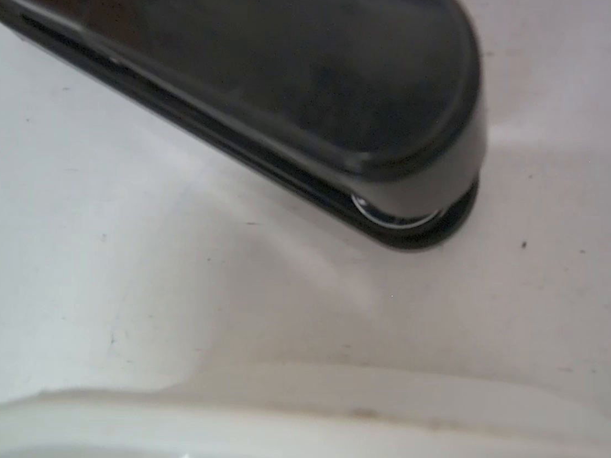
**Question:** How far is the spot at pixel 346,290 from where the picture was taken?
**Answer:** 4.2 inches

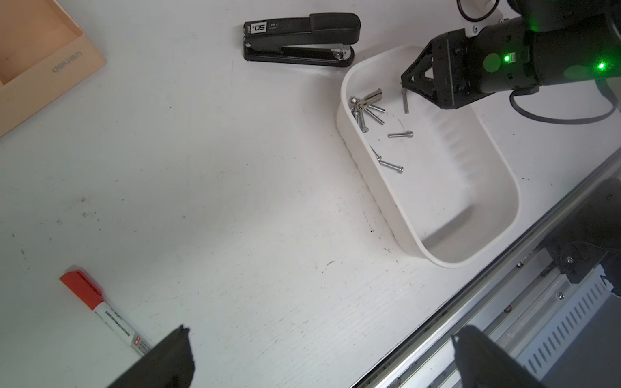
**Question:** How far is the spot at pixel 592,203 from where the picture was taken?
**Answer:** 16.0 inches

